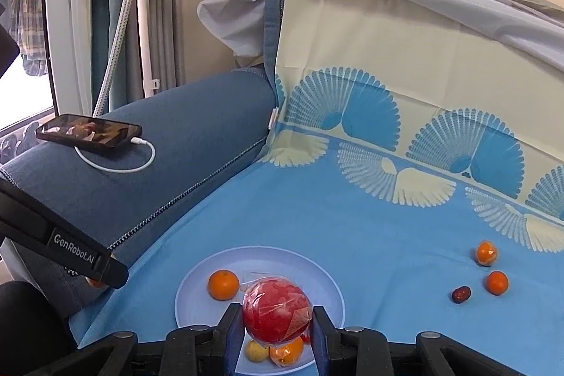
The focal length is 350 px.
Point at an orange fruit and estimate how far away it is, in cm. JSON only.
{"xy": [222, 282], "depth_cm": 41.0}
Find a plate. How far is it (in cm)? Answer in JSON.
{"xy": [251, 263], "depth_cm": 46.6}
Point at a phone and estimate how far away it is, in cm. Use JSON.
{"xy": [91, 134], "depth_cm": 41.3}
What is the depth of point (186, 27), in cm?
100.8
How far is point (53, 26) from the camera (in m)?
0.806
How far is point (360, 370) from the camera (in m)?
0.076
